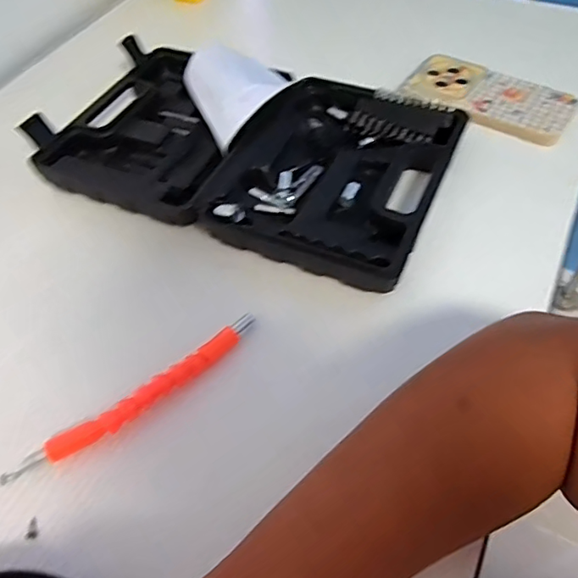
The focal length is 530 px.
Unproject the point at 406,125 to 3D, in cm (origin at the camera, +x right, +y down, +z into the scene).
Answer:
(10.5, -14.7, 47.5)

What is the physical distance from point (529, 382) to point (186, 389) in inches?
8.15

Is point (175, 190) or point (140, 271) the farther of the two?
point (140, 271)

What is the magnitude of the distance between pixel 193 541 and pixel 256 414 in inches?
3.22

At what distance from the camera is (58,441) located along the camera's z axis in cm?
32.5

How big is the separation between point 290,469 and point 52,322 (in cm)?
27.3

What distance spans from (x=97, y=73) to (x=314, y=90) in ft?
0.961

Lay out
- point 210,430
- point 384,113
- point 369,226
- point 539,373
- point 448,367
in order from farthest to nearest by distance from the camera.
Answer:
point 384,113, point 369,226, point 210,430, point 448,367, point 539,373

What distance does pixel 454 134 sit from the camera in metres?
0.478

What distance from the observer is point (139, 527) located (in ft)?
0.979

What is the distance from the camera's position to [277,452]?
12.93 inches

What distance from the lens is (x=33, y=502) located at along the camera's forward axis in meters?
0.319

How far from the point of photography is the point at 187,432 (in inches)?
13.03

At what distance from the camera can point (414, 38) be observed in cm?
80.3

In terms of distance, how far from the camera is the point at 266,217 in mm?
428

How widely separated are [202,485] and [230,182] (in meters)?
0.236

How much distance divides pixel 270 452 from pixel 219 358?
0.072 meters

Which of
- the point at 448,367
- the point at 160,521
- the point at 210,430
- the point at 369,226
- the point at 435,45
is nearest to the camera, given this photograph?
the point at 448,367

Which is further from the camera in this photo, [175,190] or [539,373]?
[175,190]

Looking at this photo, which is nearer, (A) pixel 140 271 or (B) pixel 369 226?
(B) pixel 369 226

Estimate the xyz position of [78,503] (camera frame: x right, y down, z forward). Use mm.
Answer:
(-124, 126, 311)

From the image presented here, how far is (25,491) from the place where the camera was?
12.74 inches

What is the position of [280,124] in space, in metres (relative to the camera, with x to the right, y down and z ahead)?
(-0.007, -0.152, 0.488)
